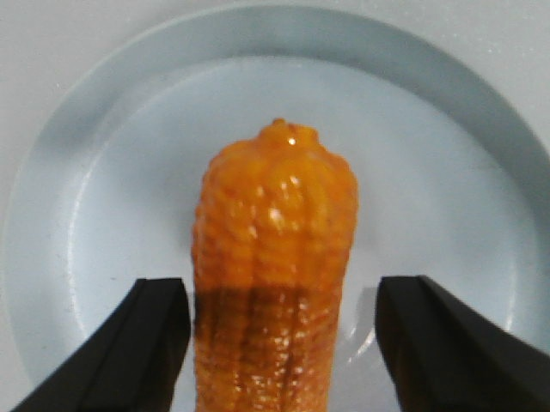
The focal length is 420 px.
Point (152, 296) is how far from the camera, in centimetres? 10.1
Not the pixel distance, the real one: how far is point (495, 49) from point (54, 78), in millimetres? 146
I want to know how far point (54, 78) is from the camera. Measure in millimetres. 151
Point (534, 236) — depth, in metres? 0.135
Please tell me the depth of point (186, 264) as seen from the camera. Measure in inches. 6.2
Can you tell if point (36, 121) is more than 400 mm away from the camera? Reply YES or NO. NO
